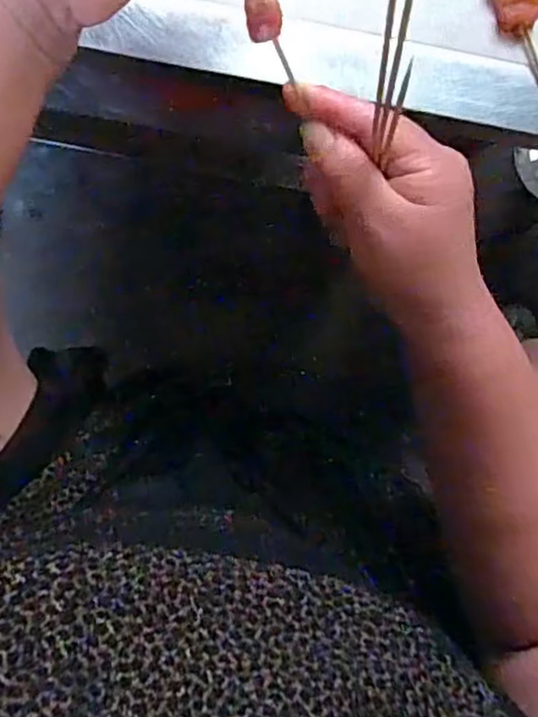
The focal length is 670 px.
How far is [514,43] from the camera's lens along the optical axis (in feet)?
1.142

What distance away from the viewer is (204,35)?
1.069ft

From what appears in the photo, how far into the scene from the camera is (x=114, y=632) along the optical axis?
254 mm

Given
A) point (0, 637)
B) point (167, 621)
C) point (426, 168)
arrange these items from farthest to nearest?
point (426, 168)
point (167, 621)
point (0, 637)

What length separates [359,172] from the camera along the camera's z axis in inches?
11.77

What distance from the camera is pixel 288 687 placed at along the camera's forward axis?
262 mm

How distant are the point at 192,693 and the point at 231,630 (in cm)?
3.0

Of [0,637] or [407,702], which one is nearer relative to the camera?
[0,637]

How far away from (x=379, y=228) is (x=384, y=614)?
16.3 cm

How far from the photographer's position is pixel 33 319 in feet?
2.787

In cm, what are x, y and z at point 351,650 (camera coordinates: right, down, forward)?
(3.1, 10.8, 28.4)

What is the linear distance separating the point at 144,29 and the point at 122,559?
0.250 meters

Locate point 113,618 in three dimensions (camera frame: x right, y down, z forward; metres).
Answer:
(-0.056, 0.089, 0.258)

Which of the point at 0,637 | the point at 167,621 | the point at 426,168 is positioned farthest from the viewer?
the point at 426,168

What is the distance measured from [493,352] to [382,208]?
9.6 centimetres

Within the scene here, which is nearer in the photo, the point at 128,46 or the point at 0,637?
the point at 0,637

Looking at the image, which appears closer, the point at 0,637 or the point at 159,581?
the point at 0,637

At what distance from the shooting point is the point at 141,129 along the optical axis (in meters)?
0.705

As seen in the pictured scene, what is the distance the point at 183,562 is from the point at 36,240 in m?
0.645

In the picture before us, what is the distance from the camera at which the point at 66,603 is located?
0.256 meters

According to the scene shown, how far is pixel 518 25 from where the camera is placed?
1.123 feet

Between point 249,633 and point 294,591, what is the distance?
3.0cm

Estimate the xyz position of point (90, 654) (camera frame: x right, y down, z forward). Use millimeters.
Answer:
(-61, 96, 244)
